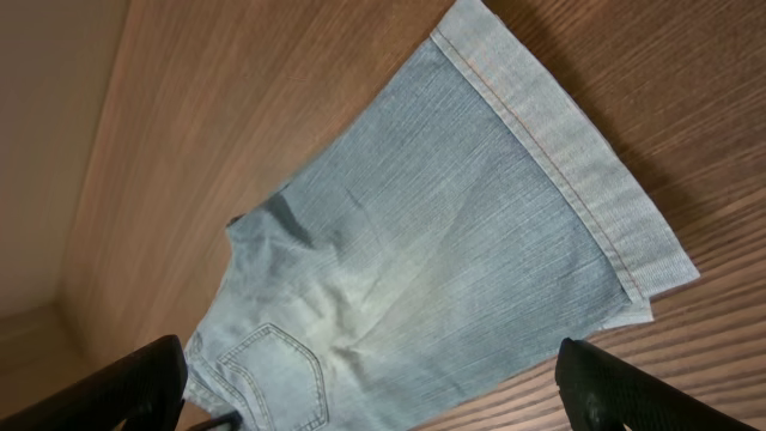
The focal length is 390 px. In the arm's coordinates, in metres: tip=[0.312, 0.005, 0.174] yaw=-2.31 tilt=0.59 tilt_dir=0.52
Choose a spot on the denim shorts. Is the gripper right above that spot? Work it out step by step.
Denim shorts: pixel (467, 241)
Where the gripper would land: (534, 213)
Gap right in the picture ~ -0.042 m
Gap up in the picture ~ -0.026 m
Picture right, in the arm's axes = (cos(yaw), sin(yaw)) = (cos(-2.31), sin(-2.31)) = (-0.674, -0.739)
Picture up, in the arm's axes = (-sin(yaw), cos(yaw)) = (0.739, -0.674)
Move = gap right * picture right + gap up * picture up = -0.042 * (-0.674, -0.739) + (-0.026) * (0.739, -0.674) = (0.009, 0.049) m
Goal = tip + move = (0.312, 0.005) + (0.009, 0.049) = (0.321, 0.054) m
Distance to move = sqrt(0.009**2 + 0.049**2) = 0.050 m
Lined up (within 0.02 m)? 0.050 >= 0.02, so no
